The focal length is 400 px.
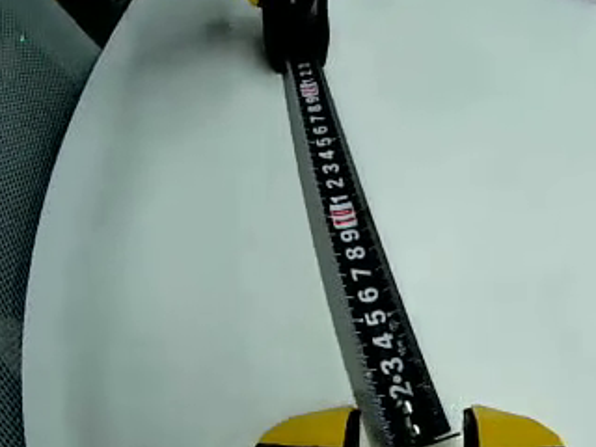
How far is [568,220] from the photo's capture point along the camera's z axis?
0.170 m

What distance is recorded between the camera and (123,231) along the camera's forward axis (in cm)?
21.1

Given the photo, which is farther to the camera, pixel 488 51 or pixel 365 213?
pixel 488 51

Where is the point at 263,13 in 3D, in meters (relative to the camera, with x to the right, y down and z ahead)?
(-0.033, -0.148, 0.257)

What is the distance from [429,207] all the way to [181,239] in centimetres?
12.8

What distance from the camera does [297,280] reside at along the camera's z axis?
179mm

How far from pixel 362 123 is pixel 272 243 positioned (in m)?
0.092

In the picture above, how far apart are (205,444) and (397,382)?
0.283ft

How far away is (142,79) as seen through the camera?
0.298 meters

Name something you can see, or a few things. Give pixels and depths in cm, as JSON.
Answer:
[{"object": "blade", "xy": [365, 289], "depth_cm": 15.9}]

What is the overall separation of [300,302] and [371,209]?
5.8 centimetres

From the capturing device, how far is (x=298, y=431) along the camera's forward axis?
92 millimetres

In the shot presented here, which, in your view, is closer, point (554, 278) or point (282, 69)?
point (554, 278)

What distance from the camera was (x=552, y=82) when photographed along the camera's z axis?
8.99 inches

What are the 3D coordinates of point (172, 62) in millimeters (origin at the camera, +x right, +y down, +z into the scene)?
(-113, -131, 305)

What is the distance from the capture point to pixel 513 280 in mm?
160

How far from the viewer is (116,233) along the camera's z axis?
8.30 inches

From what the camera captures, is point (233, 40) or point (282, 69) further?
point (233, 40)
